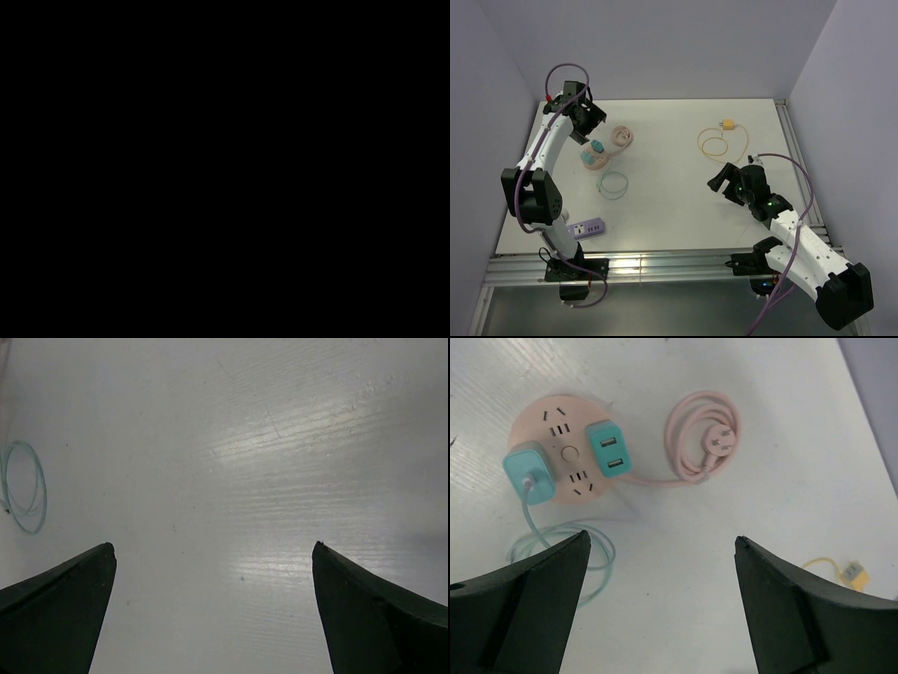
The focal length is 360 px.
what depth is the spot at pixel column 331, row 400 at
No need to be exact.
approximately 21 centimeters
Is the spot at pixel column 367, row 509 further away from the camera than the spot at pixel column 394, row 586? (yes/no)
yes
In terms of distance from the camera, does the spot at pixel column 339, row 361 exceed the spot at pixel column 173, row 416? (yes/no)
no
